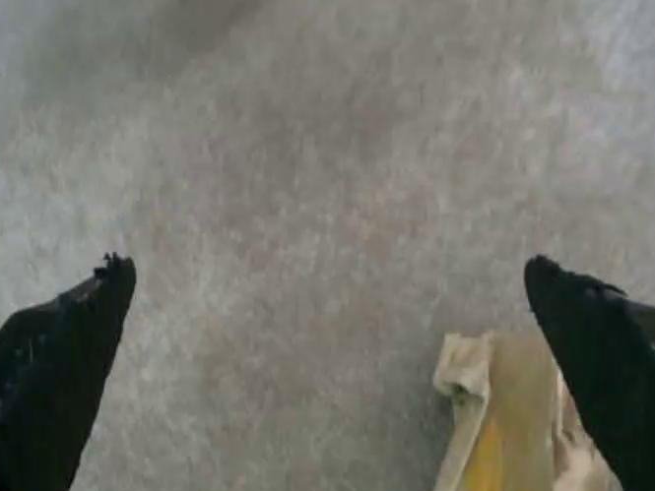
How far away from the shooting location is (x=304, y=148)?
0.31 metres

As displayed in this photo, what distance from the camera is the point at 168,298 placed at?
0.28 m

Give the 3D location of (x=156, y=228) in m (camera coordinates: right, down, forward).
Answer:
(-0.109, -0.008, 0.299)

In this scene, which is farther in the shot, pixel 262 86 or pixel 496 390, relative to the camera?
pixel 262 86

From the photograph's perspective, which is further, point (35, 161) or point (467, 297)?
point (35, 161)

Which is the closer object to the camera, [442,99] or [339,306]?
[339,306]

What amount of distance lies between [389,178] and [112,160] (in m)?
0.19

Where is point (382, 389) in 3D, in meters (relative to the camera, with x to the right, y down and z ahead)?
(0.028, 0.056, 0.251)

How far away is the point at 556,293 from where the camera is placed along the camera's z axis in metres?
0.12

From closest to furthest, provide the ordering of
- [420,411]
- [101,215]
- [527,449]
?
[527,449]
[420,411]
[101,215]

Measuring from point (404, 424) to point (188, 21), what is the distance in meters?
0.27

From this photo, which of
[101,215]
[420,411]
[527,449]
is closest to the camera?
[527,449]

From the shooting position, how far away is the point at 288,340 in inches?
10.42

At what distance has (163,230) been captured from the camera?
0.978 feet

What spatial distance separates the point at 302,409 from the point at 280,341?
3.2cm

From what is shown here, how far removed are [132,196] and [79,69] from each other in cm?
10.9

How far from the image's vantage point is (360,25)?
0.35 m

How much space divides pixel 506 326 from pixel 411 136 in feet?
0.35

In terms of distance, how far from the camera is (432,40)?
0.34 meters

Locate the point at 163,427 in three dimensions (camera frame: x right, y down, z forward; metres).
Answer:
(-0.089, 0.074, 0.251)

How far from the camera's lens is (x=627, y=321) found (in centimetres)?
9.4

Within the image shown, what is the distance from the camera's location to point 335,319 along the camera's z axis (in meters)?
0.27

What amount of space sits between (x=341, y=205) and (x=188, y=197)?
98mm
